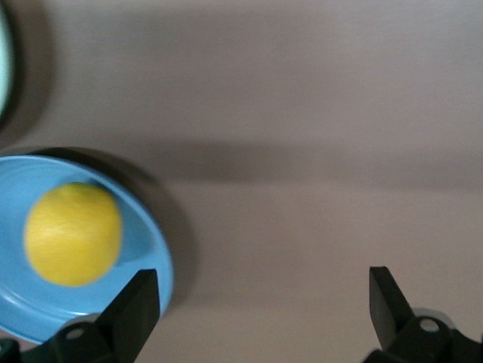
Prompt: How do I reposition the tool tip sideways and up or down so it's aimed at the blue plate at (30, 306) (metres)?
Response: Left by 0.239 m / down by 0.121 m

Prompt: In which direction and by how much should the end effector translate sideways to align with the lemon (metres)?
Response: Left by 0.146 m

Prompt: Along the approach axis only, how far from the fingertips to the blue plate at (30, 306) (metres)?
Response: 0.171 m

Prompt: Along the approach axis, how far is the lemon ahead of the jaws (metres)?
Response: 0.098 m

